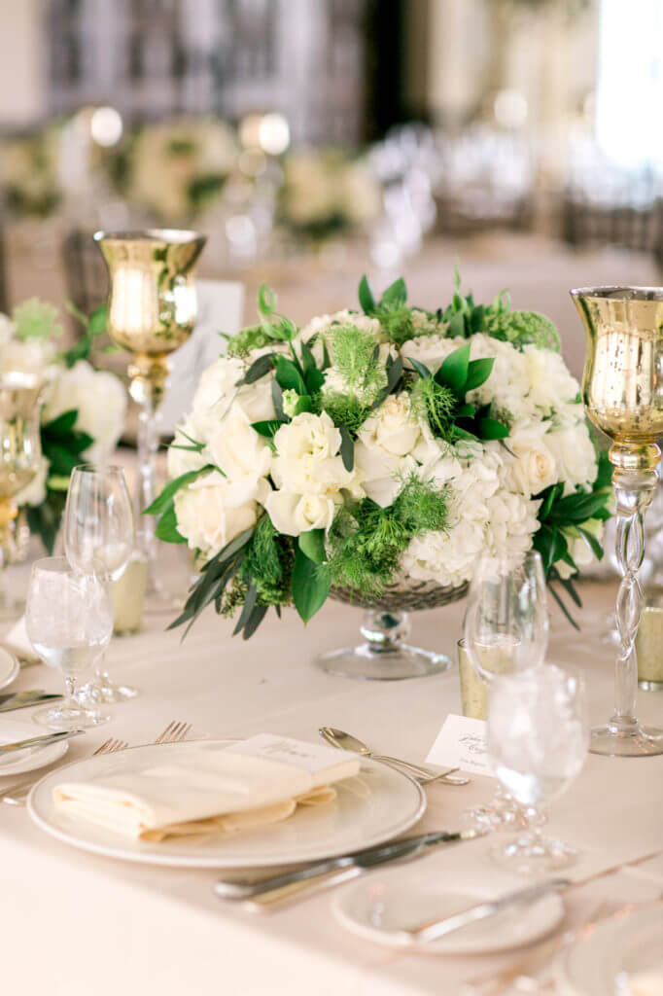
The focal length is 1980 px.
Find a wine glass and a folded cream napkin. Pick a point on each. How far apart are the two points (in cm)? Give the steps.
Wine glass: pixel (505, 639), depth ≈ 143.5 cm
Folded cream napkin: pixel (206, 788), depth ≈ 136.6 cm
Gap across the image ≈ 23.3 cm
Depth gap = 143.5 − 136.6 = 6.9 cm
Total distance = √(gap across the image² + depth gap²) = √(23.3² + 6.9²) = 24.3 cm
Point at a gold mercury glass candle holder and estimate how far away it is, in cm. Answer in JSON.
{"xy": [152, 339], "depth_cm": 203.5}
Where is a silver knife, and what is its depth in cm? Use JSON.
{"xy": [337, 868], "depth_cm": 131.6}
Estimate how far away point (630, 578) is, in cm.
162.1
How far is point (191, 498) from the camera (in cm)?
173.2
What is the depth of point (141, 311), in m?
2.025
